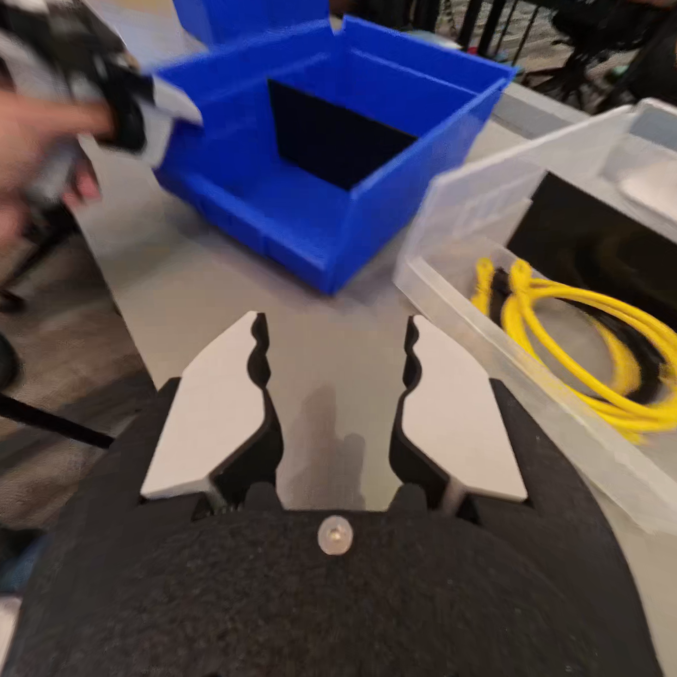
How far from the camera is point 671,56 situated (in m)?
1.093

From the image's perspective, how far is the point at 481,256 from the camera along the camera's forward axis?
0.916 ft

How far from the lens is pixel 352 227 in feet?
0.612

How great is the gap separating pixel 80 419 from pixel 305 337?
97.7 centimetres

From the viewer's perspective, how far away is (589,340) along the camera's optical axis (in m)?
0.242

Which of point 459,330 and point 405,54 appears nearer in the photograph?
point 459,330

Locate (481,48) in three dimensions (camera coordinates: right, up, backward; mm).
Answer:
(1099, 2238, -2189)

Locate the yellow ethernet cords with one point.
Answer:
(571, 348)

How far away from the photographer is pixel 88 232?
27.0 centimetres

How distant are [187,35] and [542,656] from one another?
0.997m

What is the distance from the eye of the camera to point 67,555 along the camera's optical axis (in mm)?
49

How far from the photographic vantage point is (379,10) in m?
0.847

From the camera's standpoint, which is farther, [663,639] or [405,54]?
[405,54]

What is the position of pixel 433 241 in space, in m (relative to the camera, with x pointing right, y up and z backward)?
(0.070, 0.071, -0.208)

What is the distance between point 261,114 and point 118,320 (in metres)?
1.010

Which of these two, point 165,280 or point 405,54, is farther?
point 405,54

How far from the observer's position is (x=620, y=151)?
0.287 metres

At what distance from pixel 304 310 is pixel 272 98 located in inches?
9.55
